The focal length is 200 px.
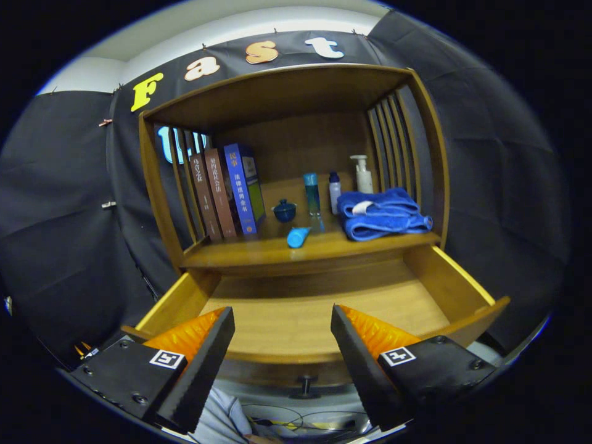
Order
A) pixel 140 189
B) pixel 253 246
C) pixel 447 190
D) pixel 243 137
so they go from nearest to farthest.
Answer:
pixel 447 190 < pixel 253 246 < pixel 243 137 < pixel 140 189

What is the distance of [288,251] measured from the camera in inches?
14.98

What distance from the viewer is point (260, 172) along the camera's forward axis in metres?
0.643

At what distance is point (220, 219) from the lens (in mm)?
506

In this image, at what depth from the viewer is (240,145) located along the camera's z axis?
47.4 centimetres

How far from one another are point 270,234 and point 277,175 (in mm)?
261

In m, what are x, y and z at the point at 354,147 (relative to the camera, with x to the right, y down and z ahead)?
(0.192, -0.280, 0.599)

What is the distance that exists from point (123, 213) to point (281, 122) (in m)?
1.143

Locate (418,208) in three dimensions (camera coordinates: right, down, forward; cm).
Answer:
(25.6, -3.6, 36.6)

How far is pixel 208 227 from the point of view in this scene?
1.644ft

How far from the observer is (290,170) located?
0.637 m

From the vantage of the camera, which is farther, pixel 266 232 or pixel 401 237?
pixel 266 232

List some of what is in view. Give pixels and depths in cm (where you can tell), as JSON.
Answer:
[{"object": "white pump bottle", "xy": [362, 174], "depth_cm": 53.5}, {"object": "wooden hood", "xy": [278, 93]}, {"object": "dark blue lidded pot", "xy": [284, 210], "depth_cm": 55.5}, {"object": "wooden drawer", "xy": [441, 280]}, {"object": "folded blue towel", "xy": [382, 213], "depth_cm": 36.8}, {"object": "tall teal bottle", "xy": [311, 195], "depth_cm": 56.3}]

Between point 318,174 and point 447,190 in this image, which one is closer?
point 447,190

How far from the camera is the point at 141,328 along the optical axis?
198 millimetres

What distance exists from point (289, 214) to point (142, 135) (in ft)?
1.477

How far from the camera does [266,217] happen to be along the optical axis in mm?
663

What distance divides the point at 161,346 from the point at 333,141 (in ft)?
2.226
